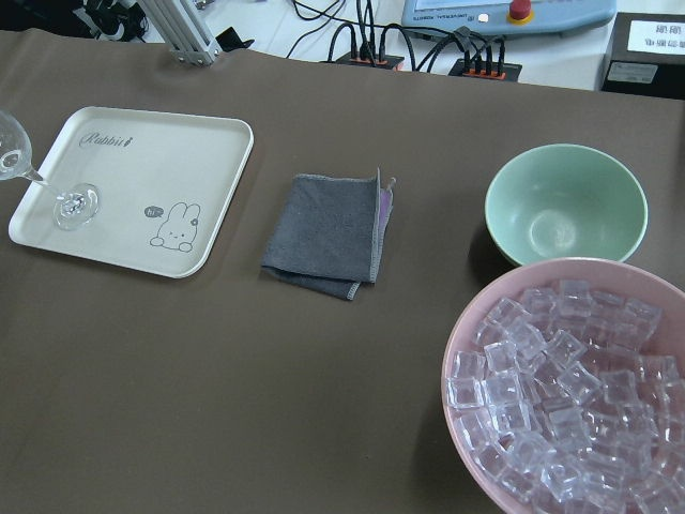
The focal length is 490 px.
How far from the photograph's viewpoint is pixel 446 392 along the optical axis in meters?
0.36

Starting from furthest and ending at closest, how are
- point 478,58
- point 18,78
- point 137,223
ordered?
point 18,78 → point 478,58 → point 137,223

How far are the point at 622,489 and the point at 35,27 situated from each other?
3.682 ft

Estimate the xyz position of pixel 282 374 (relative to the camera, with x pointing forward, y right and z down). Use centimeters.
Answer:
(49.7, -6.2, 11.9)

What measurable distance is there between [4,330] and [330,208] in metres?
0.43

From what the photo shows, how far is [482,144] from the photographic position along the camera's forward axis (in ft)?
1.81

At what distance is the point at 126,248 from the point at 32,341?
152 millimetres

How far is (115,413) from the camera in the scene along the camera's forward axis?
0.52 metres

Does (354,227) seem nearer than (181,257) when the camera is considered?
Yes

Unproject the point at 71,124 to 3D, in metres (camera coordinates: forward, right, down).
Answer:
(0.717, -0.396, -0.190)

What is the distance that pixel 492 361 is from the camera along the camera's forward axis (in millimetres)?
387

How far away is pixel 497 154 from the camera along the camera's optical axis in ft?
1.78

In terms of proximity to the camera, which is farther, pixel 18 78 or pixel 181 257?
pixel 18 78

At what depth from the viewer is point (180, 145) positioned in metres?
0.66

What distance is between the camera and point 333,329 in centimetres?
50.4

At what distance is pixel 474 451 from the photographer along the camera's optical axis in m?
0.35

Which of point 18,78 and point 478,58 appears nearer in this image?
point 478,58

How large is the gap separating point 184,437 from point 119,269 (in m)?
0.23

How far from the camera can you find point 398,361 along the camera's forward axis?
47.5 centimetres

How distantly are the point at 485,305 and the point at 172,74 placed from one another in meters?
0.57

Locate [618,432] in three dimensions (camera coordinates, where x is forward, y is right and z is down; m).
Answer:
(0.364, 0.202, 0.130)

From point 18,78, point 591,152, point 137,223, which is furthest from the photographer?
point 18,78

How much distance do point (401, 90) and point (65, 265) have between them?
47.3 centimetres
